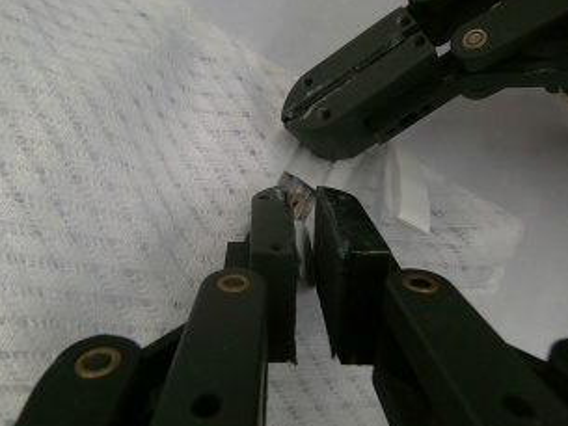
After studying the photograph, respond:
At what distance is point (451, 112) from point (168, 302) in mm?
125

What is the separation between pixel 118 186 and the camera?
10.0 centimetres

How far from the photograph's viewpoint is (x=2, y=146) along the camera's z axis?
0.092m

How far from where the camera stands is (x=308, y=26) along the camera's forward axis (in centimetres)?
14.5

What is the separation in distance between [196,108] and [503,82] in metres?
0.078

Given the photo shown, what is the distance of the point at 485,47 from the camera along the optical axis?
88 millimetres

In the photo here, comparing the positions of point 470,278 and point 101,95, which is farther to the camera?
point 470,278

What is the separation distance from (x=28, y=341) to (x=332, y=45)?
129 millimetres

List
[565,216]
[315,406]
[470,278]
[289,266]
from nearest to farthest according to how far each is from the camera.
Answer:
[289,266]
[315,406]
[470,278]
[565,216]

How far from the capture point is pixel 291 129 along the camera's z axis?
0.352ft

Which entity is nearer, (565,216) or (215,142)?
(215,142)

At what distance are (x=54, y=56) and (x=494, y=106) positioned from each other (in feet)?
0.520

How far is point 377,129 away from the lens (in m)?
0.106

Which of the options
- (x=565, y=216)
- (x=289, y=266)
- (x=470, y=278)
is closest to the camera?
(x=289, y=266)

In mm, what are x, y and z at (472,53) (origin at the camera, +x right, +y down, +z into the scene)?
(40, -34, 89)

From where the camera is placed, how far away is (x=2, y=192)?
0.292 ft

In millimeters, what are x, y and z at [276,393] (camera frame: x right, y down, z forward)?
(-2, 44, 97)

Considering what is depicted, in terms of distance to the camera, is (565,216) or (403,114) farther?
(565,216)

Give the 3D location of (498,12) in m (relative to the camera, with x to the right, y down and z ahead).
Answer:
(0.046, -0.043, 0.089)

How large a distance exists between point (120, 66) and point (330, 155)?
0.064m

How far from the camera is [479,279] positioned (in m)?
0.134

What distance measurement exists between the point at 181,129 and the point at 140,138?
12 millimetres

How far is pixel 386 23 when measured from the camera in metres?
0.101
